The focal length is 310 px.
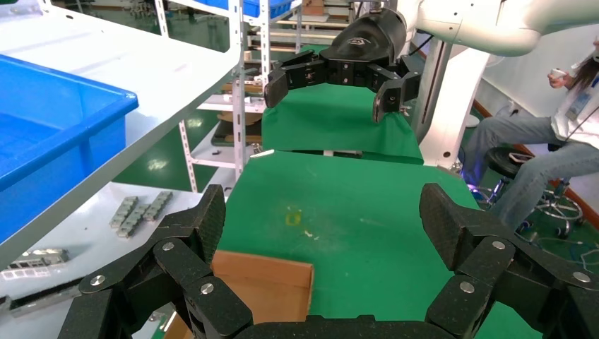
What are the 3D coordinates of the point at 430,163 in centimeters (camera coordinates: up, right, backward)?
(6.4, 84.2, -198.3)

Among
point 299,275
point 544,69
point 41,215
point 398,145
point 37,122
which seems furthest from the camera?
point 544,69

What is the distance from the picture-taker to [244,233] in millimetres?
635

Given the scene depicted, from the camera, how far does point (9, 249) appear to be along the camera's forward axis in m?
0.236

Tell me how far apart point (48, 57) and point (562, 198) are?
9.218ft

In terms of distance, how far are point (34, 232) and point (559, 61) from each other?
328.7 cm

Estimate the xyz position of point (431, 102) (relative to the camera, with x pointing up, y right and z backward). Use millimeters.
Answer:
(417, 765, -1791)

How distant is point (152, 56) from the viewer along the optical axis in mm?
589

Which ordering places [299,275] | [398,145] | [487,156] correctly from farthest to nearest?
1. [487,156]
2. [398,145]
3. [299,275]

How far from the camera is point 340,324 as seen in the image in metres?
0.073

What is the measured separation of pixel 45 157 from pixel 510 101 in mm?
3520

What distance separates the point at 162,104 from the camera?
18.16 inches

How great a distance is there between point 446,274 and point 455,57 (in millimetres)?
1430

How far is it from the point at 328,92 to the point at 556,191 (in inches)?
66.45

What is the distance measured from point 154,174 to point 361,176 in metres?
1.874

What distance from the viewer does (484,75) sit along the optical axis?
3.498 m

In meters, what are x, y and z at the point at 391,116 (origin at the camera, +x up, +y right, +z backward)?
(0.249, 0.397, -1.335)

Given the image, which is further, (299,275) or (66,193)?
(299,275)

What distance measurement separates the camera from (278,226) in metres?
0.655

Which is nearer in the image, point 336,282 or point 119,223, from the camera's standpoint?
point 336,282

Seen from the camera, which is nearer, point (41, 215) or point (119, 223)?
point (41, 215)

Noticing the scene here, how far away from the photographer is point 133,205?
85.1 centimetres

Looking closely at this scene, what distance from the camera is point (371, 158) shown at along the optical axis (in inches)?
55.98
